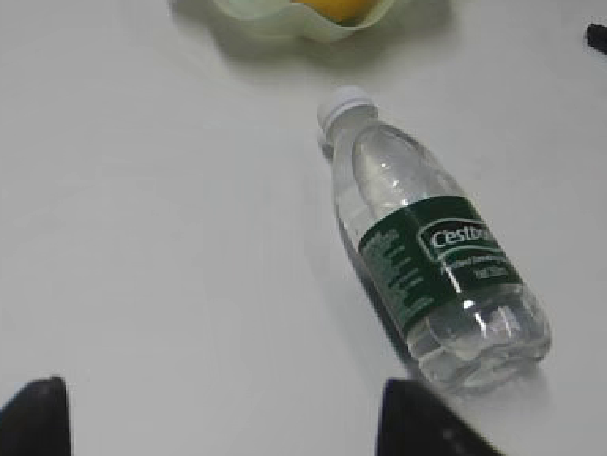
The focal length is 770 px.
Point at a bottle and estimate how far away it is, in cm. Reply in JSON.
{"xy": [461, 306], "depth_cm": 33.7}
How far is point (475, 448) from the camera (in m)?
0.094
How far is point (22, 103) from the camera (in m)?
0.487
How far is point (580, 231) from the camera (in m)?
0.417
